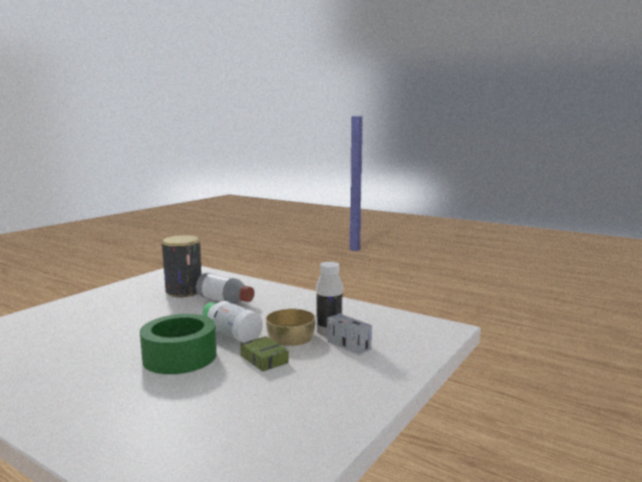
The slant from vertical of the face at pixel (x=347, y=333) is 0°.
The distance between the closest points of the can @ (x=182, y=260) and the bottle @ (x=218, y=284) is 0.019 m.
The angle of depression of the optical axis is 14°.
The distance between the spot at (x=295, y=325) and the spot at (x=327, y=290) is 0.092 m.
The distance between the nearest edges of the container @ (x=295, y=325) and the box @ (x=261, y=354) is 0.016 m.
